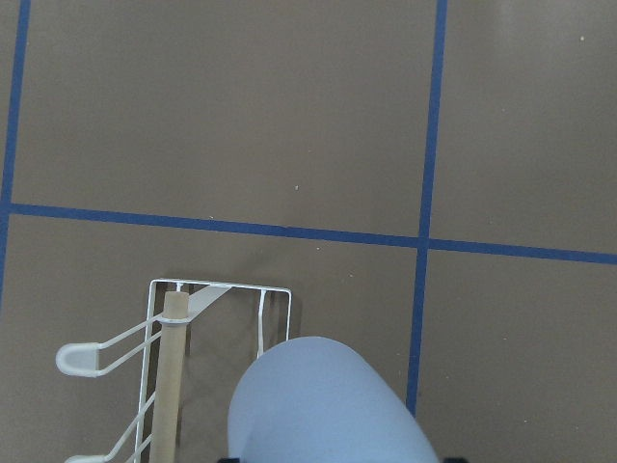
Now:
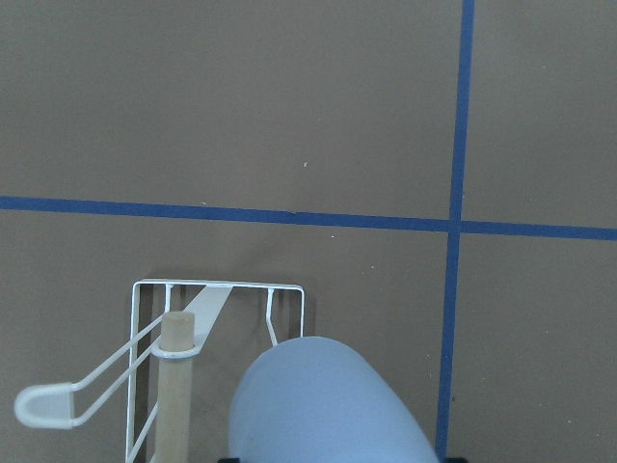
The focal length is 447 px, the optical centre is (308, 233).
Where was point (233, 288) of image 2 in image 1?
[232, 288]
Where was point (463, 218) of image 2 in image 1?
[430, 236]
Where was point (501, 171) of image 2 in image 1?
[465, 197]
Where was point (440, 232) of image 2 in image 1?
[410, 248]
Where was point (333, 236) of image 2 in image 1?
[318, 248]
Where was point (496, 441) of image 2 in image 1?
[458, 435]
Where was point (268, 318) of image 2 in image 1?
[260, 315]
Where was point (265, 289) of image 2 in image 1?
[259, 290]
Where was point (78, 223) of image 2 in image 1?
[109, 230]
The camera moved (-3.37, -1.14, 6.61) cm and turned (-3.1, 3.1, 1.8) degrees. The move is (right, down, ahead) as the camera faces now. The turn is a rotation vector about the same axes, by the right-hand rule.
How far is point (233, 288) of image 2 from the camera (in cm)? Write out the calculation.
Same point in image 1: (232, 288)
Lens distortion: small
Corrected for the turn = (232, 288) rotated by (3.1, -3.1, -1.8) degrees = (209, 267)
Shift in x = 209 - 233 = -24 px
Pixels from centre = 209 - 308 = -99 px
Depth = (focal length × move right - pixels from centre × move ahead) / shift = (447 × (-3.37) - (-99) × 6.61) / (-24) = (-1506.39 - (-654.39)) / (-24) = -852 / (-24) = 35.5 cm
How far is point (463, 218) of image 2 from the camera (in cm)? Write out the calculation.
Same point in image 1: (430, 236)
Lens distortion: small
Corrected for the turn = (430, 236) rotated by (3.1, -3.1, -1.8) degrees = (404, 209)
Shift in x = 404 - 463 = -59 px
Pixels from centre = 404 - 308 = 96 px
Depth = (focal length × move right - pixels from centre × move ahead) / shift = (447 × (-3.37) - 96 × 6.61) / (-59) = (-1506.39 - 634.56) / (-59) = -2140.95 / (-59) = 36.3 cm
